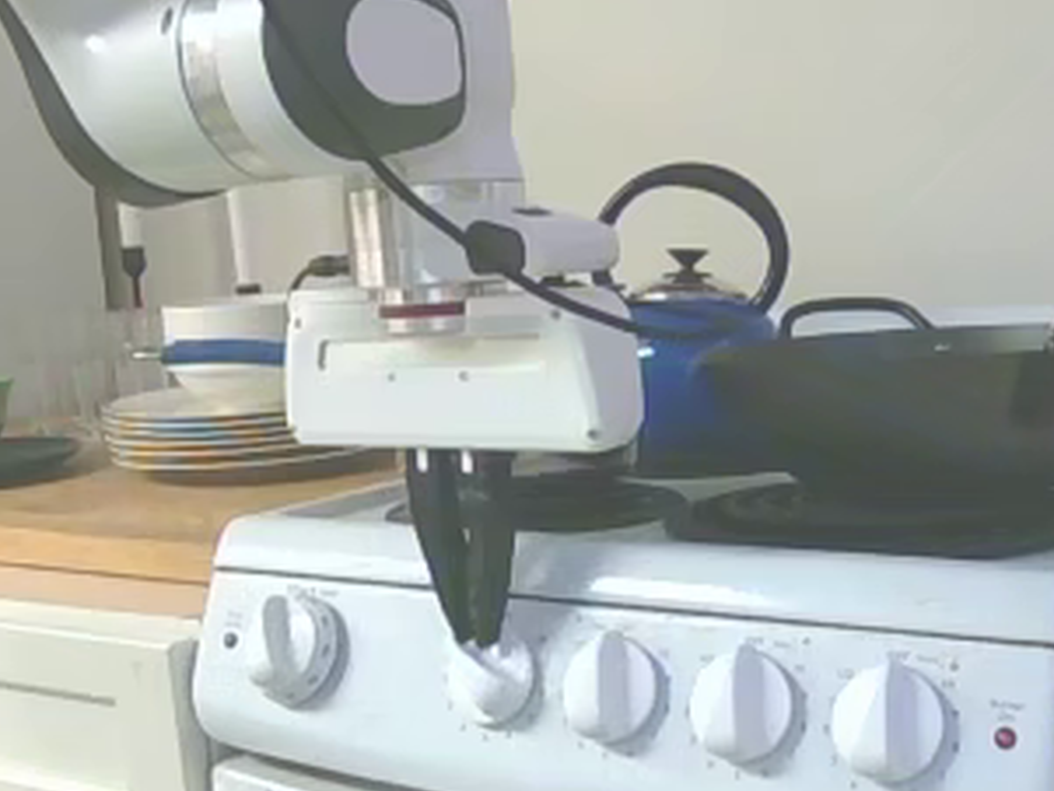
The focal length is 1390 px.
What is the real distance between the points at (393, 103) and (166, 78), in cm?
9.2
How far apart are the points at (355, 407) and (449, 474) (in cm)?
6.2
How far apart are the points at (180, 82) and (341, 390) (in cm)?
18.7
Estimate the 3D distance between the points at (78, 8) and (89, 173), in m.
0.07
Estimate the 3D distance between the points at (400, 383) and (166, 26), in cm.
19.6
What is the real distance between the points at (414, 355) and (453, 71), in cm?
14.3
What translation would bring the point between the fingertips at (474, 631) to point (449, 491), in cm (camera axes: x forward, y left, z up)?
-1.3, 1.0, 7.1
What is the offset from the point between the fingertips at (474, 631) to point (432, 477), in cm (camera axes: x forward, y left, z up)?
-1.4, 1.9, 7.8
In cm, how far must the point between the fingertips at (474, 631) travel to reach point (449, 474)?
8.3
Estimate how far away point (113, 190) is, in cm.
61.4
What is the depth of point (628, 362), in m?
0.63
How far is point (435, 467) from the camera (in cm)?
67.7
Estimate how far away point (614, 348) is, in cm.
62.4
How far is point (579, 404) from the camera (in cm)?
61.8
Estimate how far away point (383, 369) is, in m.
0.68
